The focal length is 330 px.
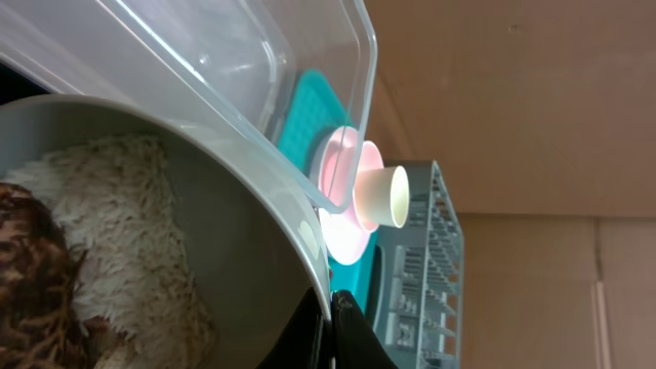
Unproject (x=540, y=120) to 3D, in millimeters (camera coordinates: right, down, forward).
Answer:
(436, -134, 678)

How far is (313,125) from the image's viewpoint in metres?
0.411

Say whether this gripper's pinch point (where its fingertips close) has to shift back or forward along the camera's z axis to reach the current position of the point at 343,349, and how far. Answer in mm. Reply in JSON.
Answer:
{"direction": "back", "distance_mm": 34}

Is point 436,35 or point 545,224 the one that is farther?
point 545,224

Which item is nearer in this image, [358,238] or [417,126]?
[358,238]

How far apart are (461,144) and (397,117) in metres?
0.183

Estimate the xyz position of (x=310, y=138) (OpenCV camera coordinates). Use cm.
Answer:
(-2.2, -5.6, 40.3)

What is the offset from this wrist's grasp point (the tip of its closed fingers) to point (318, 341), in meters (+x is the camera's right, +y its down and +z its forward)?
(-0.001, -0.001, -0.026)

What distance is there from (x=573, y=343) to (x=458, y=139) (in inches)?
26.70

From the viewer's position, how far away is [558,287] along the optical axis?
38.56 inches

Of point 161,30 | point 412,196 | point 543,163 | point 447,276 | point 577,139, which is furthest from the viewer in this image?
point 447,276

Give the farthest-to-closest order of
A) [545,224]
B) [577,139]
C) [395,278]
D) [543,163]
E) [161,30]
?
[545,224]
[543,163]
[577,139]
[395,278]
[161,30]

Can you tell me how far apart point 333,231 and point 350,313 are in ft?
1.165

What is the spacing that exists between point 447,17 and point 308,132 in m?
0.322

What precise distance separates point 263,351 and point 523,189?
964 millimetres

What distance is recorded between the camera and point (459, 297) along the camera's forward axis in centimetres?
92.0

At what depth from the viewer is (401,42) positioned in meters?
0.584

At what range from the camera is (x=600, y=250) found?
38.16 inches

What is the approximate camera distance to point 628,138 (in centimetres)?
67.3

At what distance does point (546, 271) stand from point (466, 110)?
64.0cm

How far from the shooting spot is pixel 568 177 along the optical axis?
82.9 centimetres

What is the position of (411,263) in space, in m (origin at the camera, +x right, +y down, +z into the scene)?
(0.134, 0.126, 0.537)

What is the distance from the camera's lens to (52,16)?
173mm

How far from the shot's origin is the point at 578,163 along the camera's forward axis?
2.537 feet

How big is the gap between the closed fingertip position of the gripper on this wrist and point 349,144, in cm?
19.4

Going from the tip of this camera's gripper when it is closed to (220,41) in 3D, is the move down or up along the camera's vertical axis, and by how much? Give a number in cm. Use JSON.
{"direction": "up", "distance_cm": 15.4}

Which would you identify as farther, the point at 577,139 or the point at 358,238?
the point at 577,139
